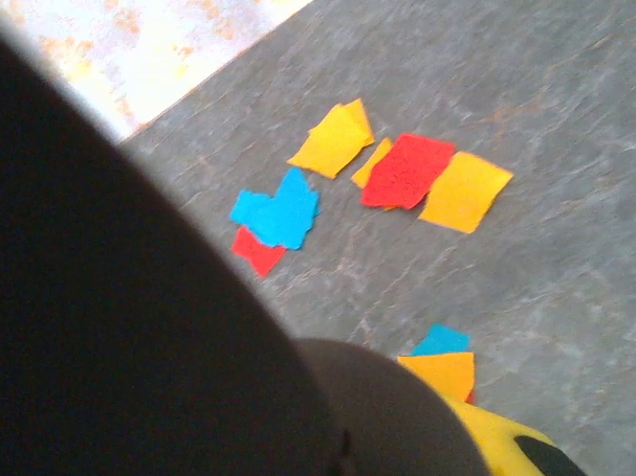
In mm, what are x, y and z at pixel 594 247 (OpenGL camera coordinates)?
(155, -5, -228)

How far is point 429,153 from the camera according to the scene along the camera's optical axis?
0.29m

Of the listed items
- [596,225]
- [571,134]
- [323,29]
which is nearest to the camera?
[596,225]

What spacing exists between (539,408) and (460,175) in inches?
5.84

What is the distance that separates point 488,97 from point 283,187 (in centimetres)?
17.0

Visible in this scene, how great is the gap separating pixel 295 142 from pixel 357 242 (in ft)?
0.39

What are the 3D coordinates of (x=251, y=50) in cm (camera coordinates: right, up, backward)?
(-7.3, 20.6, -44.7)

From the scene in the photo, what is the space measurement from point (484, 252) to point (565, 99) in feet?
0.40

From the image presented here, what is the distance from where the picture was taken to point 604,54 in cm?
27.4

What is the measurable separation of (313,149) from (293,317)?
0.470 feet

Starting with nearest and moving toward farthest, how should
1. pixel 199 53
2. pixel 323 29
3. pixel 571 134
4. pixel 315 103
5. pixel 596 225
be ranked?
pixel 596 225 < pixel 571 134 < pixel 315 103 < pixel 323 29 < pixel 199 53

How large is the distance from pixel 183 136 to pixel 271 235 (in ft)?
0.60

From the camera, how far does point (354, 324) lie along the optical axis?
26.7 cm

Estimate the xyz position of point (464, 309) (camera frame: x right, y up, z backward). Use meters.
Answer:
(0.087, -0.042, -0.243)

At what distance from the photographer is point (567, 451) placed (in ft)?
0.64

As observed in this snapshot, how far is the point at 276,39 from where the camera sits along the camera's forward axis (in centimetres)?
43.7

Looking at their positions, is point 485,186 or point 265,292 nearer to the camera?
point 485,186

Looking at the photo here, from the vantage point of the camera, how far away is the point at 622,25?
0.28m

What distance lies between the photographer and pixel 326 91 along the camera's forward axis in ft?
1.22

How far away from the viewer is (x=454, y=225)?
0.27m

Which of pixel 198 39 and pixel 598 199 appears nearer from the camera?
pixel 598 199

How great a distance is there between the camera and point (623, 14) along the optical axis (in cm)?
28.1
